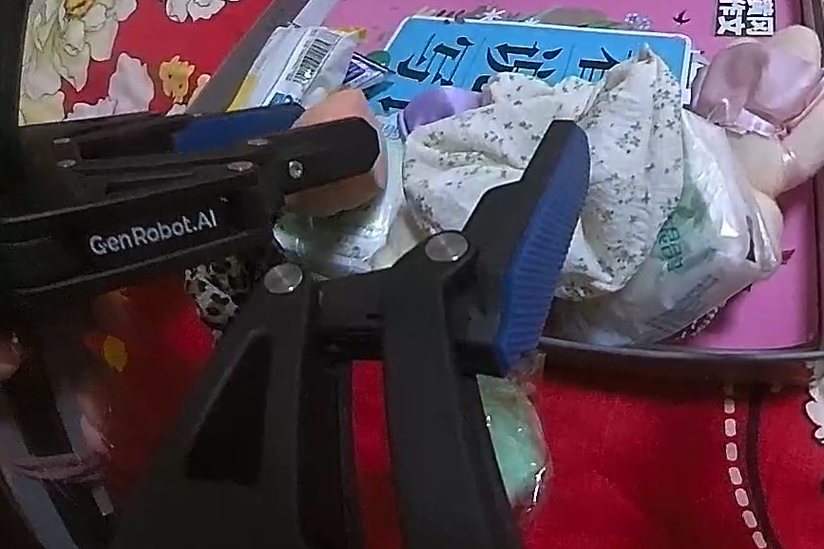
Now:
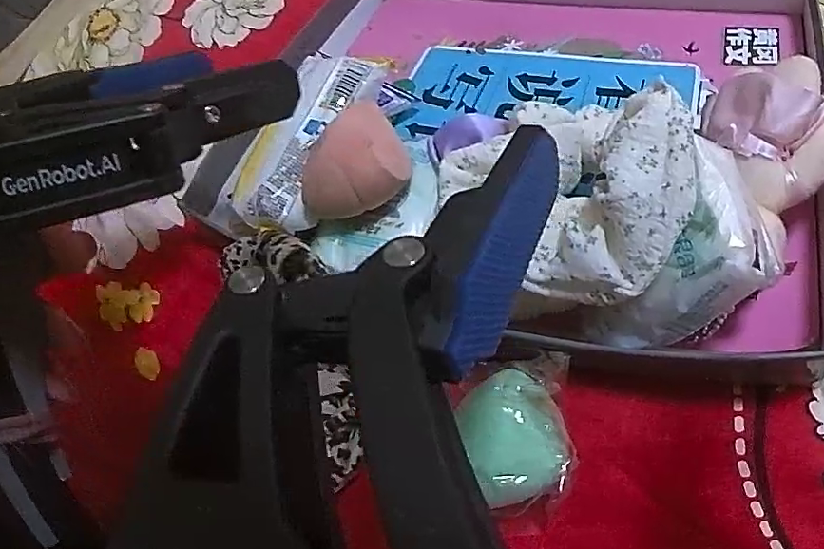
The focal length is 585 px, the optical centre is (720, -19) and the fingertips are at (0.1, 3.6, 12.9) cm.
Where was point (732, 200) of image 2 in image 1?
[724, 183]
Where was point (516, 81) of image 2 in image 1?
[495, 52]
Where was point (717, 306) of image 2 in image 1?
[706, 301]
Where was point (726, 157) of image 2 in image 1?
[718, 134]
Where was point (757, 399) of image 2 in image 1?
[751, 400]
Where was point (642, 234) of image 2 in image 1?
[623, 221]
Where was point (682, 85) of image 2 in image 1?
[671, 56]
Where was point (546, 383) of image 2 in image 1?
[520, 383]
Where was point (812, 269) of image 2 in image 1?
[810, 258]
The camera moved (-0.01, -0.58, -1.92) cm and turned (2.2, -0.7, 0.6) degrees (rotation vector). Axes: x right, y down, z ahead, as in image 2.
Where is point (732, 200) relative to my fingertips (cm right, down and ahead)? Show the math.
In image 1: (724, 183)
Lens distortion: small
Without the rotation = (724, 183) rotated by (-2.2, 0.7, -0.6) degrees = (734, 208)
Disparity in y = 208 − 200 = 8 px, too small to triangulate
Depth ≈ 17.1 cm
Right of the camera ≈ 0.4 cm
Down from the camera ≈ 6.7 cm
From the fingertips = (right, down, depth) − fingertips = (0.4, 6.7, 17.1) − (0.1, 3.6, 12.9) = (0.3, 3.1, 4.2) cm
Would closing now pinch that exact spot? no
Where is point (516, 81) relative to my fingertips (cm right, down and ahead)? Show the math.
In image 1: (495, 52)
Lens distortion: too large to triangulate
Depth ≈ 30.3 cm
Right of the camera ≈ -11.2 cm
Down from the camera ≈ 5.4 cm
From the fingertips = (right, down, depth) − fingertips = (-11.2, 5.4, 30.3) − (0.1, 3.6, 12.9) = (-11.3, 1.8, 17.4) cm
Would closing now pinch that exact spot? no
